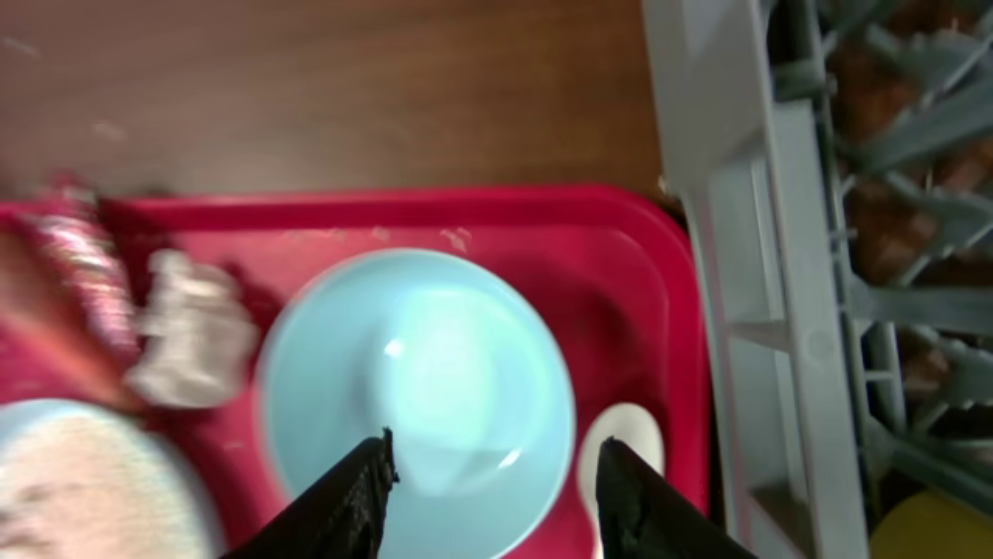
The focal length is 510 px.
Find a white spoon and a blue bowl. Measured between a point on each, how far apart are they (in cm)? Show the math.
White spoon: at (626, 421), depth ≈ 20.1 cm
Blue bowl: at (411, 350), depth ≈ 23.0 cm
Offset across the image ≈ 9.3 cm
Depth offset = 23.0 - 20.1 = 2.9 cm
Straight-line distance = sqrt(offset across the image^2 + depth offset^2) = sqrt(9.3^2 + 2.9^2) = 9.7 cm
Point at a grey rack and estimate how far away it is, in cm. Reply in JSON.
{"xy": [801, 323], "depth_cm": 11.1}
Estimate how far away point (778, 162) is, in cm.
11.3
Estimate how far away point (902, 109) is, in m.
0.178
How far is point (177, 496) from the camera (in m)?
0.247
